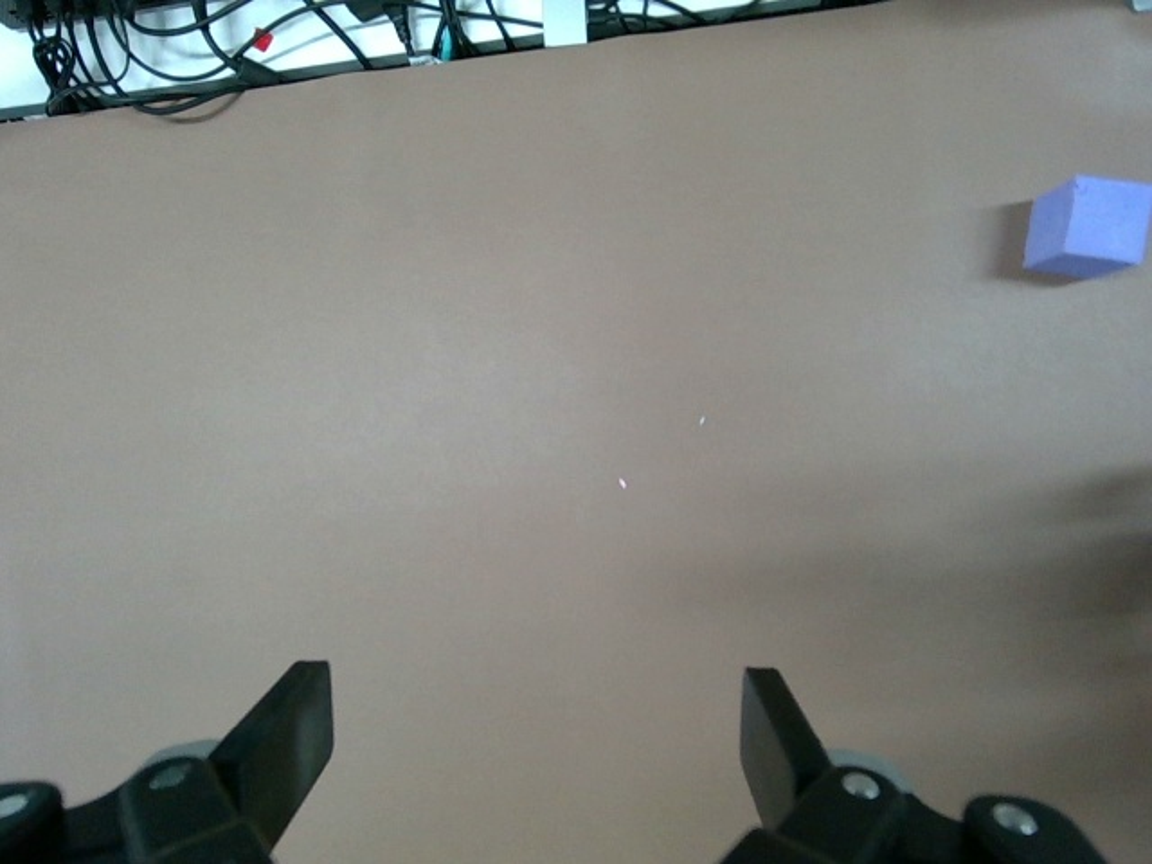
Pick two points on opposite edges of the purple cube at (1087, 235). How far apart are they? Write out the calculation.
True size ~ 8.1 cm
Opposite edges: (1080, 278), (1097, 177)
Size in pixels = sqrt((1097 - 1080)**2 + (278 - 177)**2) = 102 px
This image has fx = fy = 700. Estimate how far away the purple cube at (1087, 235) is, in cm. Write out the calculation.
Distance = focal length * true size / size in pixels = 700 * 8.1 / 102 = 55.6 cm
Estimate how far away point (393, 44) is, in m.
0.64
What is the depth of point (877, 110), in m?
0.61
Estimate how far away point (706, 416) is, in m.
0.62
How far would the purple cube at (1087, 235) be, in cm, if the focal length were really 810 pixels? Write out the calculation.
Distance = focal length * true size / size in pixels = 810 * 8.1 / 102 = 64.3 cm
